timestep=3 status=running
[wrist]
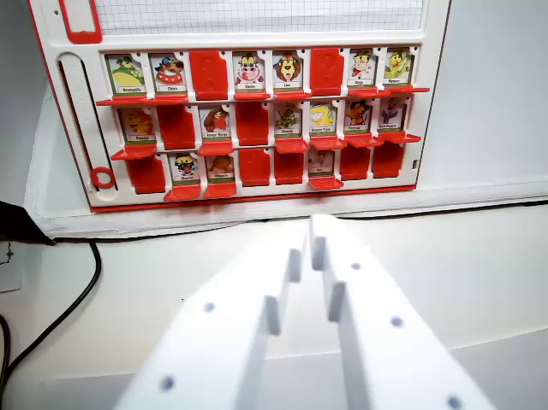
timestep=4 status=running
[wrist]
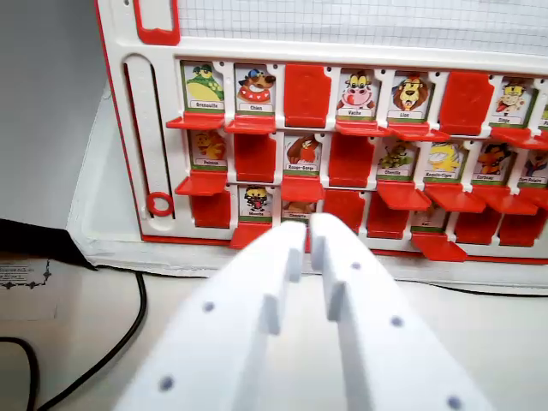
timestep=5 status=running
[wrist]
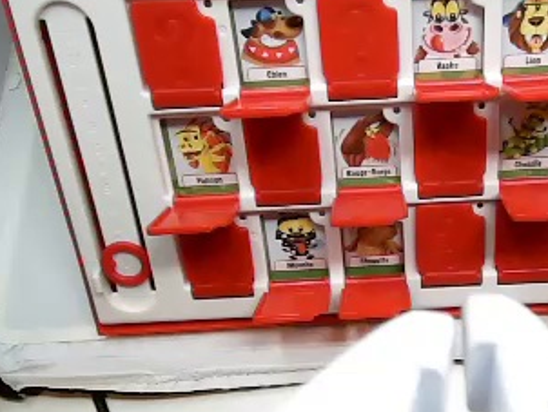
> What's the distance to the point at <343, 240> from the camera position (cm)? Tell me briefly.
26.0 cm from the camera.
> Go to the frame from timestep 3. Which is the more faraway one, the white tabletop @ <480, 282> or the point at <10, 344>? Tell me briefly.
The white tabletop @ <480, 282>, it's more distant.
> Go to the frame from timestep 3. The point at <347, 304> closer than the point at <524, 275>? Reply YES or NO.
YES
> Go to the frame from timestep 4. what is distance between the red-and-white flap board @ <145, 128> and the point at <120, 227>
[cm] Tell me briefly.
Approximately 9.4 cm.
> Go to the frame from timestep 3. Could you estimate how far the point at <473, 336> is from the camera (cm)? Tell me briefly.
25.9 cm, roughly.
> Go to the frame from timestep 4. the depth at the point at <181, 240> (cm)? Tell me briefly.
Maybe 23.0 cm.
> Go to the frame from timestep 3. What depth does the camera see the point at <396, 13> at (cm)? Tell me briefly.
About 23.6 cm.
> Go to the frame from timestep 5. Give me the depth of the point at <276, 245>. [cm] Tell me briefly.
About 26.7 cm.
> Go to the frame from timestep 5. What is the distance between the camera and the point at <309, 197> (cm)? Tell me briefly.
It's roughly 24.8 cm from the lens.
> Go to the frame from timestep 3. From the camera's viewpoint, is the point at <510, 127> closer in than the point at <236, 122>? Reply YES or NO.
NO
